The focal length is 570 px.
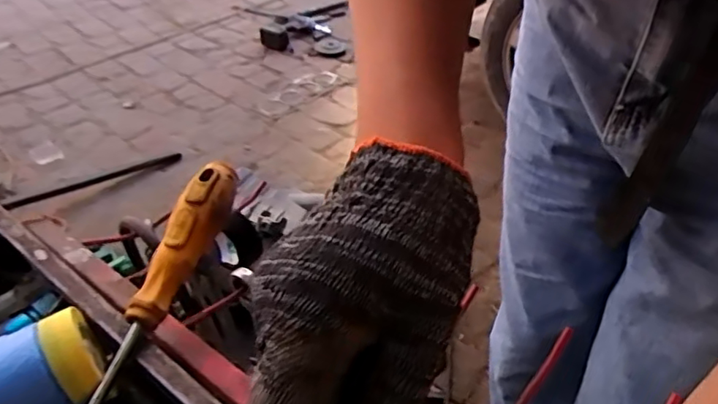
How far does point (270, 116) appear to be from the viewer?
6.473 ft

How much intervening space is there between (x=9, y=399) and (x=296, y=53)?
85.95 inches

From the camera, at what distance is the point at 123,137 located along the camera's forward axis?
1953 mm

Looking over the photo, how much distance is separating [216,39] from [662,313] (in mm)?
2447

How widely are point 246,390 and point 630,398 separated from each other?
1.146 feet

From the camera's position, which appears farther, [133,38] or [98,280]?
[133,38]

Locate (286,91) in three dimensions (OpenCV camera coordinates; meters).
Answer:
(-0.252, -0.394, 2.082)

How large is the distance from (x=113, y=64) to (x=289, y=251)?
2.495 m

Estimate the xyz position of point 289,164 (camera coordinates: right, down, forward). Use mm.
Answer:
(-198, -112, 1725)

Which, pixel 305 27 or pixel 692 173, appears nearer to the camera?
pixel 692 173

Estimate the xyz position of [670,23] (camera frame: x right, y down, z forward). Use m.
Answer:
(0.196, -0.113, 0.342)

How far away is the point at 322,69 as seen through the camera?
2.197m

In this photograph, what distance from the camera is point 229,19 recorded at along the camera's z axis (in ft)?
8.923

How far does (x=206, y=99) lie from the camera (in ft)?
6.860

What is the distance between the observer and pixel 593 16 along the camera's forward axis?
1.313 feet

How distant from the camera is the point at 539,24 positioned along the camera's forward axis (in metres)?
0.463

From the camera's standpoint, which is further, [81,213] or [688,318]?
[81,213]

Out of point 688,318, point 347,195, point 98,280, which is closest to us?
point 347,195

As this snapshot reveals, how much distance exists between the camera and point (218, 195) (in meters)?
0.348

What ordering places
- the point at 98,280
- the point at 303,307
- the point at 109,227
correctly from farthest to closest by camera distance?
the point at 109,227, the point at 98,280, the point at 303,307

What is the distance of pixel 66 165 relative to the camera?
1800 mm

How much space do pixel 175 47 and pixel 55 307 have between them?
2.358 m
